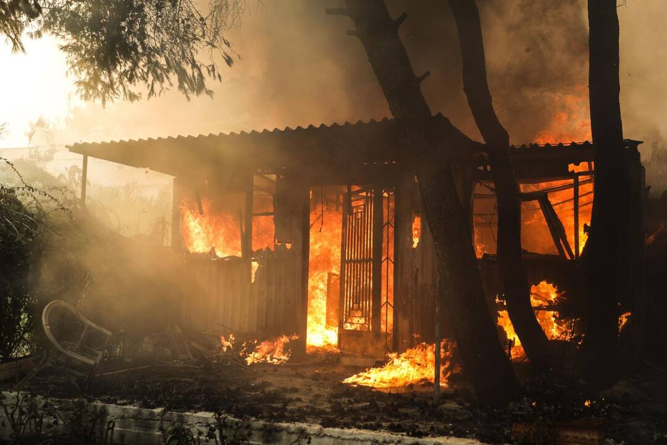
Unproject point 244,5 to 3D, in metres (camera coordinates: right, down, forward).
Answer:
(-1.78, -4.37, 9.60)

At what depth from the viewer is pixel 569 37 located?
18547 millimetres

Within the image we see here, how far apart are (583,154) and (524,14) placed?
12060 millimetres

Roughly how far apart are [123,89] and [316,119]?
1313 centimetres

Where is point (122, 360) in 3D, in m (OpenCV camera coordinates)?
(-4.06, 2.64, 9.19)

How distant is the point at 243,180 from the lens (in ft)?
38.2

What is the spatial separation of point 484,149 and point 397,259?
114 inches

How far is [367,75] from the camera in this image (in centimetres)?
2102

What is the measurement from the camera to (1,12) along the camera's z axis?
7.88m

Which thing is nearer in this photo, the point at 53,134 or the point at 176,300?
the point at 176,300

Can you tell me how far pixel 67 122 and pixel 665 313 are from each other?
5550cm

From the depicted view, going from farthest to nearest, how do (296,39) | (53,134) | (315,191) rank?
(53,134) → (296,39) → (315,191)

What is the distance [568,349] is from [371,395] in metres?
3.27

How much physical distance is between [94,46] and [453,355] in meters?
8.73

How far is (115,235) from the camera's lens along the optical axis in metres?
10.4

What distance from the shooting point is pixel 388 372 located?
890 cm

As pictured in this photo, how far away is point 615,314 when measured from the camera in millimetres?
7125

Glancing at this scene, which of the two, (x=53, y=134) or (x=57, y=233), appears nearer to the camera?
(x=57, y=233)

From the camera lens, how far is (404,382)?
8.39 m

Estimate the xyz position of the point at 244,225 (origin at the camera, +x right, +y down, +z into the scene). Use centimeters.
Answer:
(-213, 7, 1150)

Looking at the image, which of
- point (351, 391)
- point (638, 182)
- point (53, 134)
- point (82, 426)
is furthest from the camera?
point (53, 134)

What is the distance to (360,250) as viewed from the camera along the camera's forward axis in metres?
11.2

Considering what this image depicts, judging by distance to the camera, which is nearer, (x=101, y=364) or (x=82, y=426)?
(x=82, y=426)
